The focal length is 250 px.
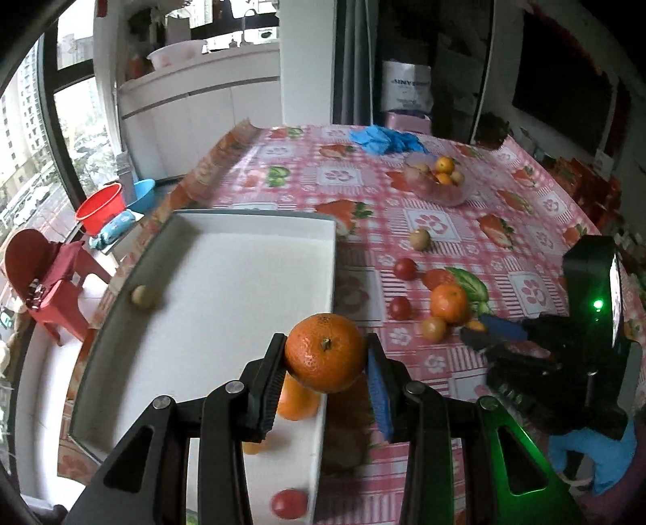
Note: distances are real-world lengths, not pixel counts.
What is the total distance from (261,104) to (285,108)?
0.587 feet

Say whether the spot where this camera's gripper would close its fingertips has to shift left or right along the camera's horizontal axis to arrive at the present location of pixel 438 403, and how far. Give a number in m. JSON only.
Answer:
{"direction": "right", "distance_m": 0.037}

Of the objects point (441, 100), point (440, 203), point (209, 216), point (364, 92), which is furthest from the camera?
point (441, 100)

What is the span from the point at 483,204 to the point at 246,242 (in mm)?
403

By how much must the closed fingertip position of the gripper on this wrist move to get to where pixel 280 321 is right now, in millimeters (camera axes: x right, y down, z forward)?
(-40, 6, 89)

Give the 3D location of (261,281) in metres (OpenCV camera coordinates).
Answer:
(-0.066, 0.006, 0.248)

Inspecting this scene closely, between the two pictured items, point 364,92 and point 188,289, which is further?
point 364,92

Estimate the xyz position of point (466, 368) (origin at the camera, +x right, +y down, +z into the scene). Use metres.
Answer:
(0.130, 0.085, 0.192)

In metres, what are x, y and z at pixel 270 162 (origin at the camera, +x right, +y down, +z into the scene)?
(-0.108, -0.221, 0.443)

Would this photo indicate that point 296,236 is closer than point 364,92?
Yes

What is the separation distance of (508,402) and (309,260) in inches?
9.01

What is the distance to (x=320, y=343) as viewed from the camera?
100 millimetres

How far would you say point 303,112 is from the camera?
1.13m

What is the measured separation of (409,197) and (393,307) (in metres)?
0.23

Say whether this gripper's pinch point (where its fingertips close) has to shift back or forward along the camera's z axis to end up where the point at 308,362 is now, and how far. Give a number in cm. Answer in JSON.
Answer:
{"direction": "back", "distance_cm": 3.2}

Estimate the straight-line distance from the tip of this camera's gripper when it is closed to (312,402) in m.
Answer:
0.06

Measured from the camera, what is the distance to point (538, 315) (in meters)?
0.23

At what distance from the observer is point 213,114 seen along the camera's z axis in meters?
1.16

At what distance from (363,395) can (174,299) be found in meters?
0.21

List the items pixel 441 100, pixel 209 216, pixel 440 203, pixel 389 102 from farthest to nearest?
pixel 441 100 → pixel 389 102 → pixel 440 203 → pixel 209 216

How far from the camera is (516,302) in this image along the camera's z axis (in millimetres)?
239

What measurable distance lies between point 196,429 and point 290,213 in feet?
0.80

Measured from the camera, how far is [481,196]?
1.301 feet

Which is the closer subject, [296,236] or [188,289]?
[188,289]

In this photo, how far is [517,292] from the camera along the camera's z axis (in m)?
0.25

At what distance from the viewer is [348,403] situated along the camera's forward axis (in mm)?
177

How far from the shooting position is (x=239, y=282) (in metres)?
0.25
